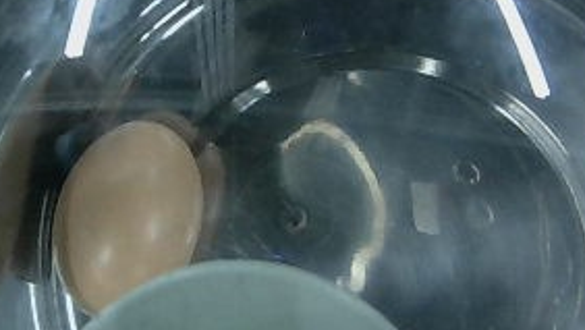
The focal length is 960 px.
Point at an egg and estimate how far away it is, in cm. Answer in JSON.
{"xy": [131, 196], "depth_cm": 27.2}
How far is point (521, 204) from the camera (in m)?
0.263
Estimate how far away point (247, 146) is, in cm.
28.3
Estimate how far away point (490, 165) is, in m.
0.265
